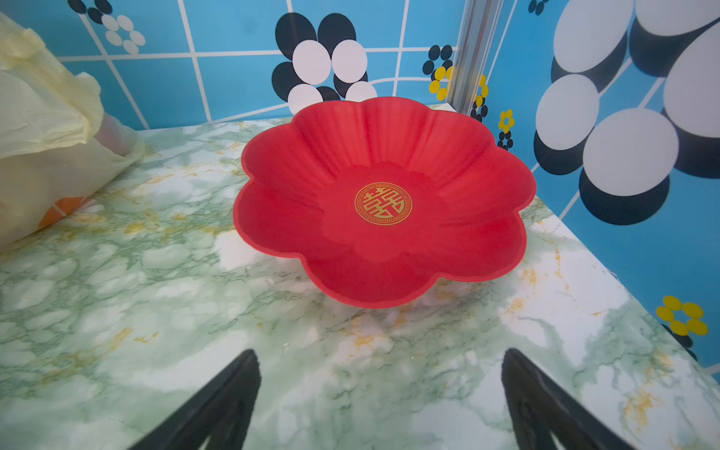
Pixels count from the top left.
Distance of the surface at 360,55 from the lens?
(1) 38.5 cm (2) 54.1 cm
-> 1
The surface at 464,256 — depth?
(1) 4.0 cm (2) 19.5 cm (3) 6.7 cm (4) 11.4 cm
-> 2
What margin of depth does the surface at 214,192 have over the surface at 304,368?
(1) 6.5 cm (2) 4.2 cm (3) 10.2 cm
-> 3
